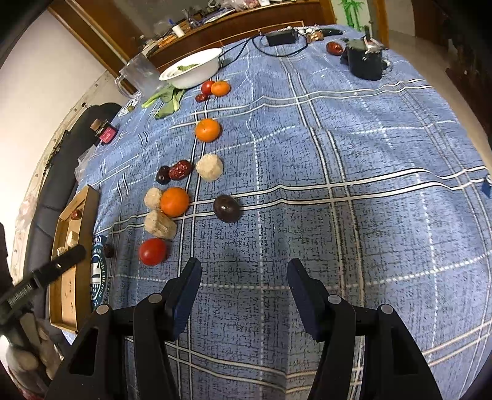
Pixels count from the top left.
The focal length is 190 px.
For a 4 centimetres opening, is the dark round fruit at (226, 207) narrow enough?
Yes
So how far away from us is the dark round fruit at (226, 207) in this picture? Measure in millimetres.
168
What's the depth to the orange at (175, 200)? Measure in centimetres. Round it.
19
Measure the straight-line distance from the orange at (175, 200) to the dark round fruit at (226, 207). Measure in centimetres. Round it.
6
